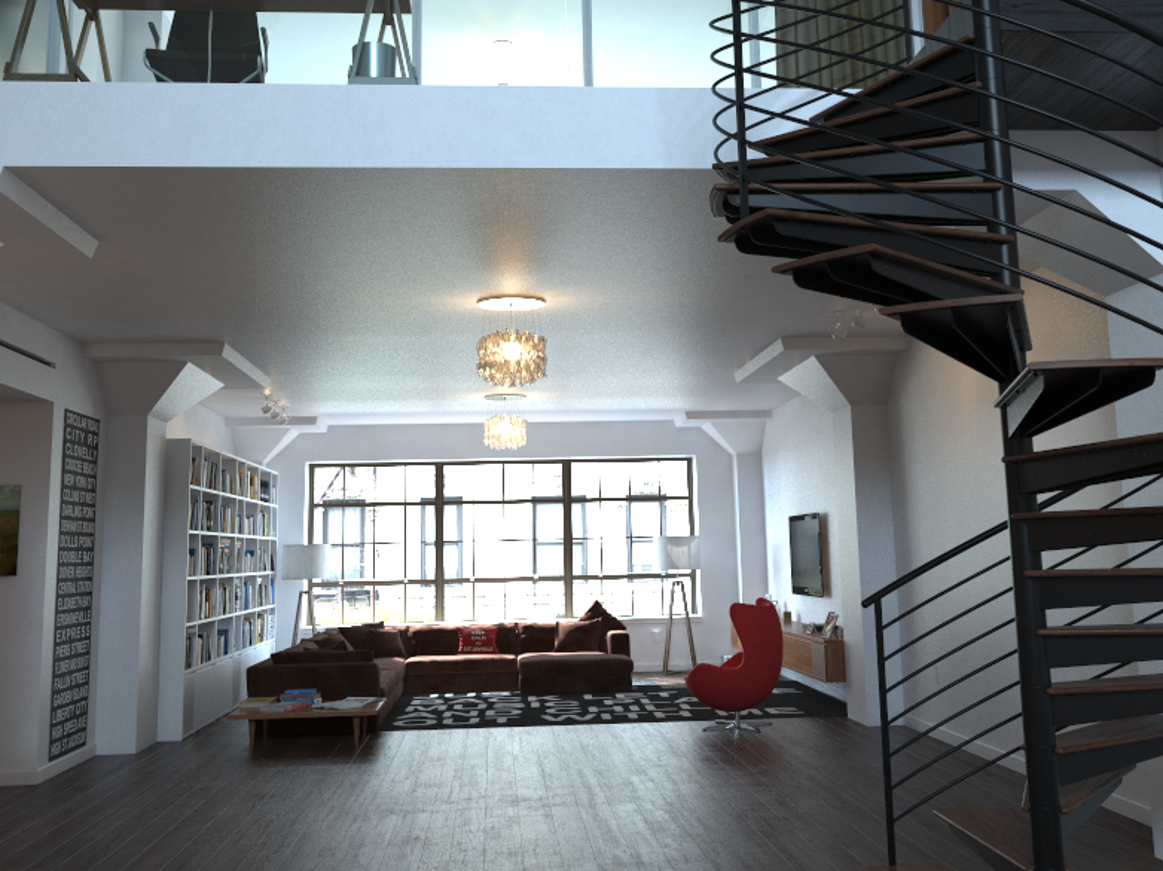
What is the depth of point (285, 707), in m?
10.123
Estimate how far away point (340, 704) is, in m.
10.149
